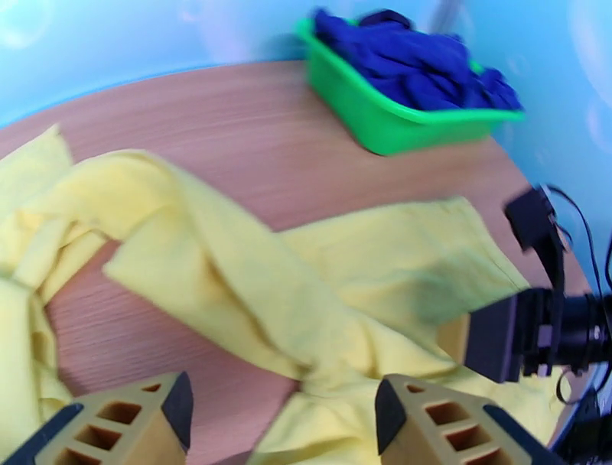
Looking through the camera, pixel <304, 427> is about 20.2 centimeters away.
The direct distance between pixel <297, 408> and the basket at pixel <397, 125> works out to 30.5 centimeters.
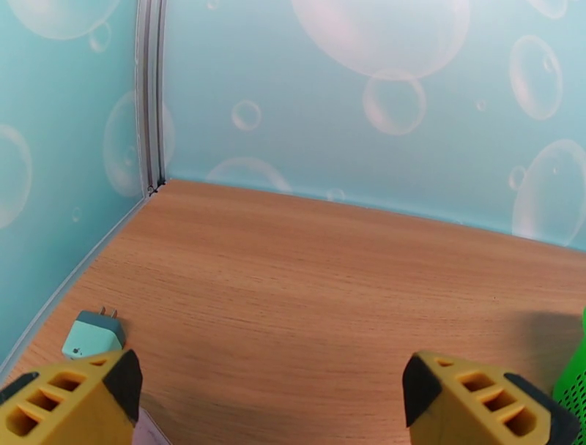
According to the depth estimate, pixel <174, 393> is 19.1 centimeters from the camera.
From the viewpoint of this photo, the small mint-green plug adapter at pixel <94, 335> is 19.5 centimeters away.
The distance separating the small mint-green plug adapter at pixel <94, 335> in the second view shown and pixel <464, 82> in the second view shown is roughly 56.5 centimeters.
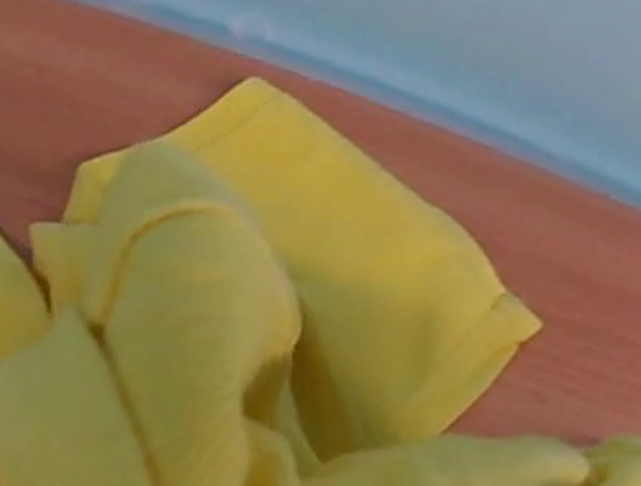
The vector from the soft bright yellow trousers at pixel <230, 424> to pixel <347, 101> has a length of 45.2 centimeters.
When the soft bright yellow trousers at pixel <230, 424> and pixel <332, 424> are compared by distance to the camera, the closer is the soft bright yellow trousers at pixel <230, 424>.
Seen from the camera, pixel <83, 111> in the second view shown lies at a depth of 31.8 centimeters.
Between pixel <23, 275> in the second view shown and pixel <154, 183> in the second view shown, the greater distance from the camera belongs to pixel <154, 183> in the second view shown.
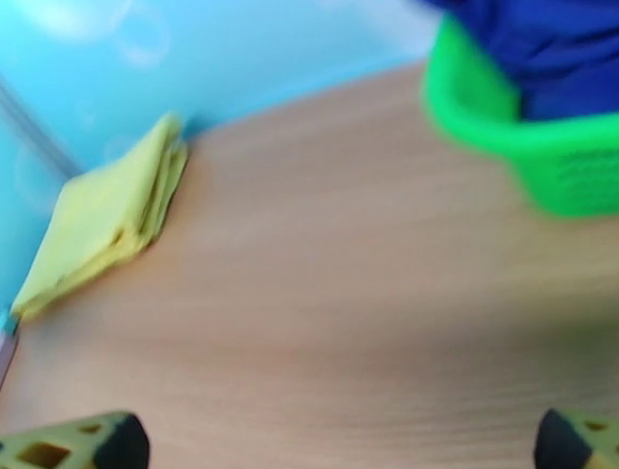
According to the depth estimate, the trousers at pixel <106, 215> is 51.8 centimeters from the camera.
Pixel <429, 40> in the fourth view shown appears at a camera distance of 44.0 centimeters.
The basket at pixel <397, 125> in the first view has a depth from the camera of 33.7 centimeters.
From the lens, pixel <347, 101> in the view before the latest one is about 51.3 centimeters away.
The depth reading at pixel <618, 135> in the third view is 57.7 centimeters.
